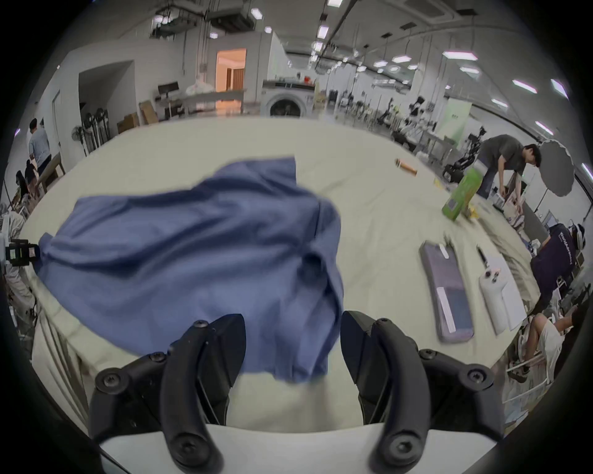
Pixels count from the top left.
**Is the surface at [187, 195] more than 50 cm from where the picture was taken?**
no

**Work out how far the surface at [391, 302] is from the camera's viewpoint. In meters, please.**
about 0.184 m

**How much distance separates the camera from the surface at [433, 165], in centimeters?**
about 334.9 cm

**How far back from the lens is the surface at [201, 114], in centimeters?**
about 423.9 cm

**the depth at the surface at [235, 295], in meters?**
about 0.136 m

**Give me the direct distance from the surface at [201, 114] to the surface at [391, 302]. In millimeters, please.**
about 6614 mm

